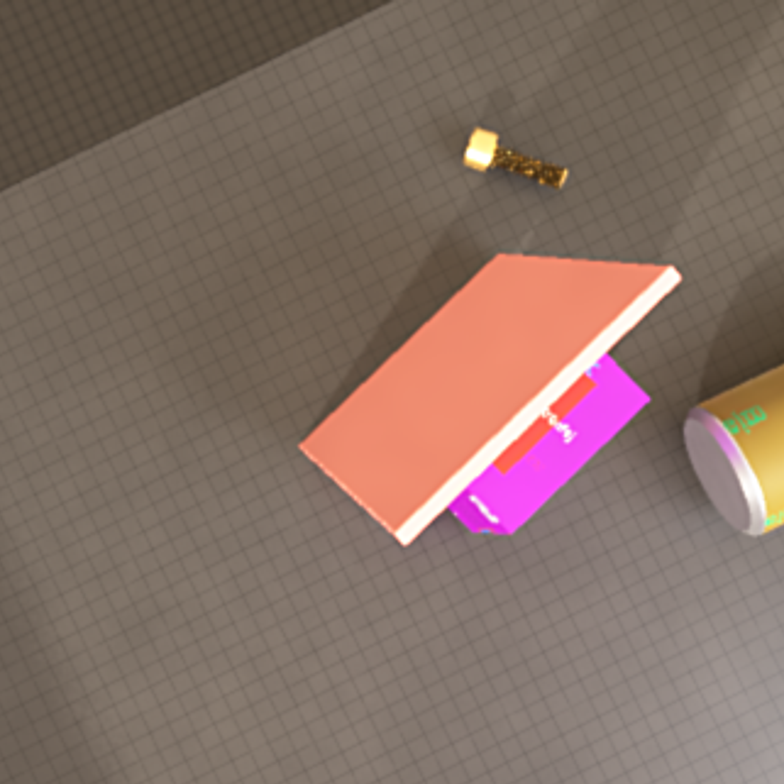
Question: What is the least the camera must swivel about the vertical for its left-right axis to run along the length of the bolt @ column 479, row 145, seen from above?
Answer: 20°

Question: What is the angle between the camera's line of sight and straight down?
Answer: 7°

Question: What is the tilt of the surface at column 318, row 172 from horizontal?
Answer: 0°

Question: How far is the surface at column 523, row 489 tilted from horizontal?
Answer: 0°

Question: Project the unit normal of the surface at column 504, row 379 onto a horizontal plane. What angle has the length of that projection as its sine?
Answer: 71°

